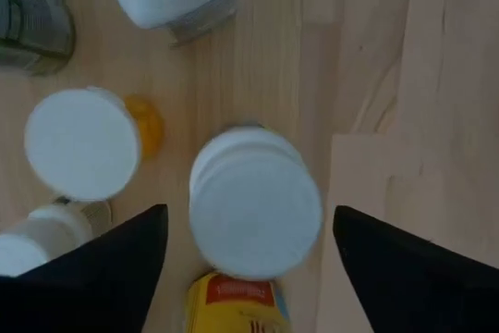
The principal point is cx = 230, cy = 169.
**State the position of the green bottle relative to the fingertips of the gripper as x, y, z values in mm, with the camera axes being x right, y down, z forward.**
(-102, -73, 11)

